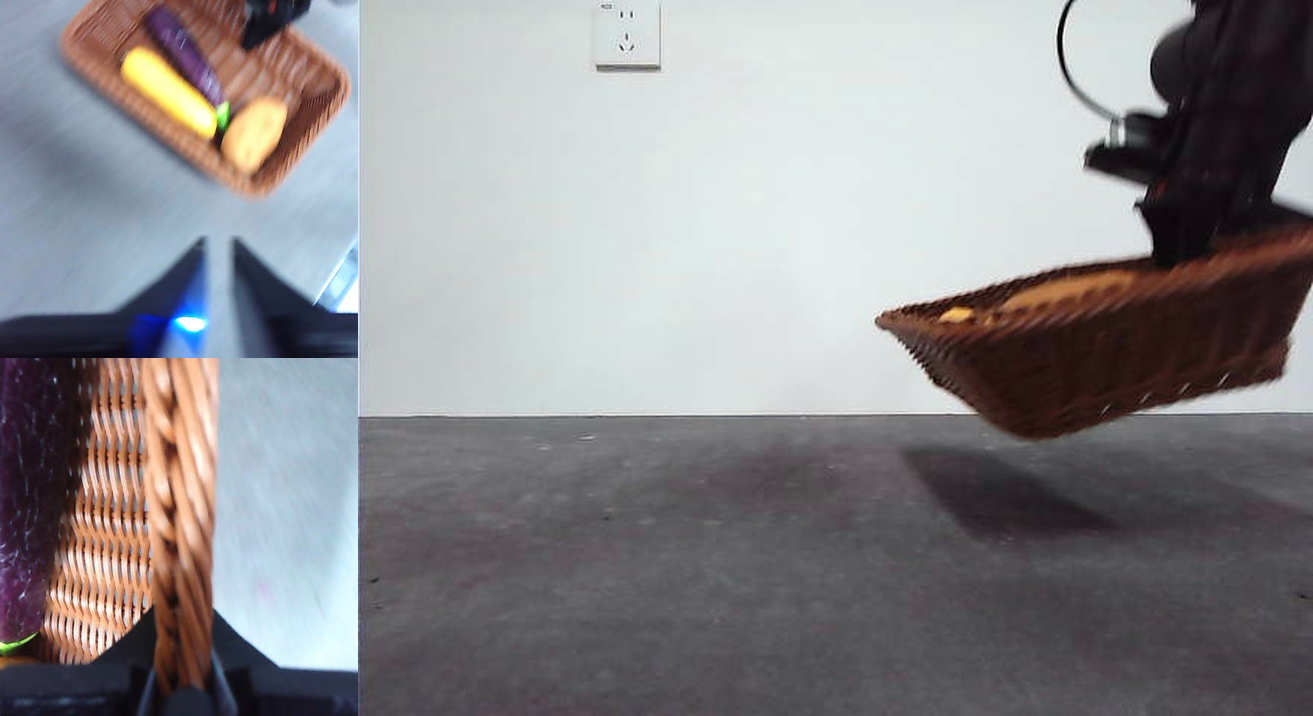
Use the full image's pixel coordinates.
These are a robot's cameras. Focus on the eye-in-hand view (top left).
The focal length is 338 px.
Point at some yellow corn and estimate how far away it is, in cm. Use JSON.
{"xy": [165, 89], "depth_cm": 45.0}
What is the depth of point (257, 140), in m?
0.452
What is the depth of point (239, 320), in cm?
8.4
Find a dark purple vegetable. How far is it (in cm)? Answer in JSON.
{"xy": [187, 59], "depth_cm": 47.0}
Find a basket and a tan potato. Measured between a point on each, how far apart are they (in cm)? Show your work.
Basket: pixel (86, 59), depth ≈ 44.1 cm
Tan potato: pixel (253, 135), depth ≈ 45.3 cm
Offset in the image plane ≈ 23.9 cm
Depth offset = 45.3 − 44.1 = 1.2 cm
Distance = √(offset in the image plane² + depth offset²) = √(23.9² + 1.2²) = 23.9 cm
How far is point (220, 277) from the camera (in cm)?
11.2
